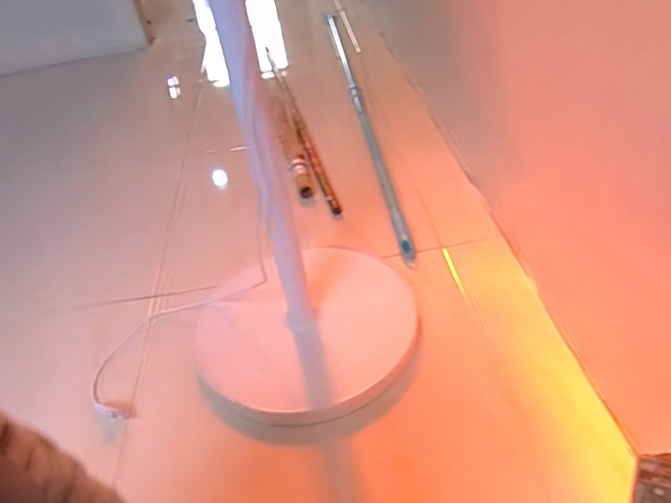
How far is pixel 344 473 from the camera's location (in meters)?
0.70

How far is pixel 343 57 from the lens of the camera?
5.531ft

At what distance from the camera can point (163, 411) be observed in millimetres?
770

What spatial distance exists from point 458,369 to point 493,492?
160mm

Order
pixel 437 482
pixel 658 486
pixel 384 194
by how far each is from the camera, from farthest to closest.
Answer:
pixel 384 194 → pixel 437 482 → pixel 658 486

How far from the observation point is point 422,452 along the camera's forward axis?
0.70 m

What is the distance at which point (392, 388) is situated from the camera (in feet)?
2.40

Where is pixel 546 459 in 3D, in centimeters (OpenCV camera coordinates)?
(26.5, 26.1, 69.5)

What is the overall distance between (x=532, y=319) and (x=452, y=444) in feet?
0.75

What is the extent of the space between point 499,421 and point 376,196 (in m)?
0.46

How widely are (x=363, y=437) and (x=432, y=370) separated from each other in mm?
140

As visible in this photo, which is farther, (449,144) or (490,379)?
(449,144)

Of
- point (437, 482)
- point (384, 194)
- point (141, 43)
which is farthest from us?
point (141, 43)

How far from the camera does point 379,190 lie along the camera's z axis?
3.368ft

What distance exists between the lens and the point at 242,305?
857 millimetres

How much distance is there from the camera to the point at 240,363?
0.77 meters

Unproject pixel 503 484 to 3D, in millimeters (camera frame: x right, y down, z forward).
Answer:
(209, 290, 688)

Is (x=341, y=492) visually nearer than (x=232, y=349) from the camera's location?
Yes

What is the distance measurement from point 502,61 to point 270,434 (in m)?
1.39

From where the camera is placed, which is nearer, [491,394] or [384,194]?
[491,394]

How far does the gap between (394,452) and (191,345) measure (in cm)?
35.1

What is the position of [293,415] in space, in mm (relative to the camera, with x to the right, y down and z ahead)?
(-54, 210, 697)

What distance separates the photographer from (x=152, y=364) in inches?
33.06
